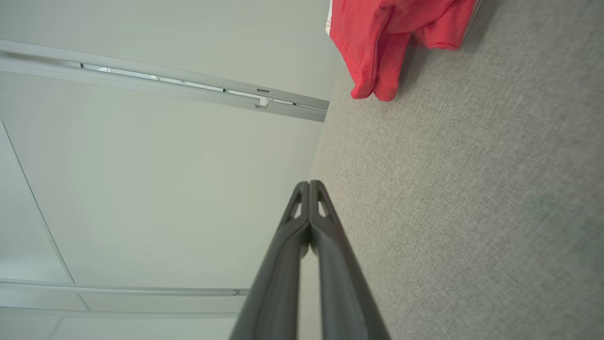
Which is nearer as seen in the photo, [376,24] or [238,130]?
[376,24]

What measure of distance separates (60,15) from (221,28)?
383 millimetres

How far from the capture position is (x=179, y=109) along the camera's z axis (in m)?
0.66

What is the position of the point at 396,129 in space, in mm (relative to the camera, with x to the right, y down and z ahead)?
(91, -38, 217)

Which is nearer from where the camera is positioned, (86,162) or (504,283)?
(504,283)

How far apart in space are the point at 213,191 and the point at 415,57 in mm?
743

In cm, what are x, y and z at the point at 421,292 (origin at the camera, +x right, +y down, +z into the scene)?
(9.2, 9.3, 17.2)

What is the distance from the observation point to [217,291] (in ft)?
3.51

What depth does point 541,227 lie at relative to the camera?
4.32 inches

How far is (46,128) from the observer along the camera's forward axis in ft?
2.11

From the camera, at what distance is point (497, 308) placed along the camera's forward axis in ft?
0.41

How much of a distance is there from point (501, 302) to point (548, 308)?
2.3cm

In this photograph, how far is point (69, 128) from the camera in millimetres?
653

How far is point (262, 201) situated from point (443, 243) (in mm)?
734

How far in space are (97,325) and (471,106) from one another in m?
1.59

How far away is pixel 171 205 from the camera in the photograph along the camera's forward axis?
81.3 centimetres

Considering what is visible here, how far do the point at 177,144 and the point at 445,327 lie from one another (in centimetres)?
75.6

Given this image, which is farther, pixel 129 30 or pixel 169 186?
pixel 169 186

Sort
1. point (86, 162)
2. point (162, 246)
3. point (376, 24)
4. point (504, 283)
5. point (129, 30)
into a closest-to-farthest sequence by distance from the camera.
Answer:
point (504, 283) → point (376, 24) → point (129, 30) → point (86, 162) → point (162, 246)

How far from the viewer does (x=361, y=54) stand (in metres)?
0.20

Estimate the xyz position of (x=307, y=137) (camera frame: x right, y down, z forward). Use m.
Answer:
(0.025, -0.105, 0.748)

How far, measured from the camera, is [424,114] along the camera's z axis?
18.7 cm

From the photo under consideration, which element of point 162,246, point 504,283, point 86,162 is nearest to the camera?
point 504,283
